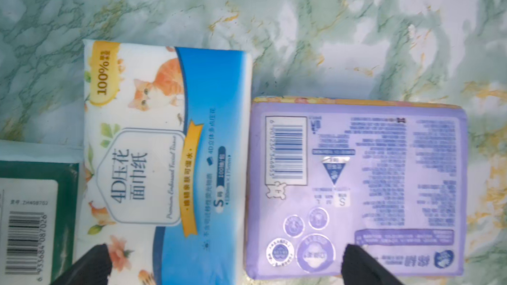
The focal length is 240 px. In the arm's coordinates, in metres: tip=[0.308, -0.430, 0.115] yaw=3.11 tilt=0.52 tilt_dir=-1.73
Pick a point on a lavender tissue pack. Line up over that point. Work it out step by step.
Lavender tissue pack: at (357, 187)
Spot straight below the gripper: (215, 221)
Gap right in the image: about 0.083 m
Gap up in the image: about 0.017 m
Image right, in the arm's axes = (cos(yaw), sin(yaw)) = (cos(3.11), sin(3.11)) = (-1.000, 0.032)
Image up, in the arm's axes = (-sin(yaw), cos(yaw)) = (-0.032, -1.000)
Move = gap right * image right + gap up * image up = 0.083 * (-1.000, 0.032) + 0.017 * (-0.032, -1.000) = (-0.084, -0.014) m
Target = tip + move = (0.308, -0.430) + (-0.084, -0.014) = (0.224, -0.444) m
Length of the move = sqrt((-0.084)^2 + (-0.014)^2) = 0.085 m
Lined up already (within 0.02 m)? 0.085 >= 0.02, so no
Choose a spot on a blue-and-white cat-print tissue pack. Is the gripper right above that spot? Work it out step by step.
Blue-and-white cat-print tissue pack: at (166, 173)
Spot straight below the gripper: (215, 221)
Gap right in the image: about -0.027 m
Gap up in the image: about 0.026 m
Image right, in the arm's axes = (cos(yaw), sin(yaw)) = (cos(3.11), sin(3.11)) = (-1.000, 0.032)
Image up, in the arm's axes = (-sin(yaw), cos(yaw)) = (-0.032, -1.000)
Move = gap right * image right + gap up * image up = -0.027 * (-1.000, 0.032) + 0.026 * (-0.032, -1.000) = (0.026, -0.027) m
Target = tip + move = (0.308, -0.430) + (0.026, -0.027) = (0.334, -0.457) m
Length of the move = sqrt(0.026^2 + (-0.027)^2) = 0.037 m
Lined up (within 0.02 m)? 0.037 >= 0.02, so no
